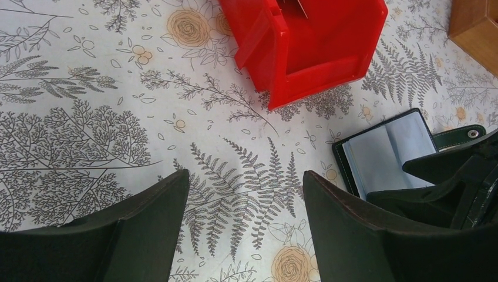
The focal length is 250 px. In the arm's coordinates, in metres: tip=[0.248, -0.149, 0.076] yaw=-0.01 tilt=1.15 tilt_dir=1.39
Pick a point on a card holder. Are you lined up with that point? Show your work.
Card holder: pixel (372, 154)
Spot straight below the gripper: (217, 184)
Offset right in the picture ≈ 0.165 m
Offset up in the picture ≈ 0.037 m
Picture right, in the arm's axes = (cos(yaw), sin(yaw)) = (cos(-0.01), sin(-0.01)) = (1.000, -0.010)
Picture up, in the arm's axes = (-sin(yaw), cos(yaw)) = (0.010, 1.000)
Move = offset right · picture right + offset up · picture up = 0.165 · (1.000, -0.010) + 0.037 · (0.010, 1.000) = (0.165, 0.035) m
New position = tip + move = (0.248, -0.149) + (0.165, 0.035) = (0.413, -0.114) m
Distance to move = √(0.165² + 0.035²) = 0.169 m
Lined up (within 0.02 m)? 0.169 ≥ 0.02, so no
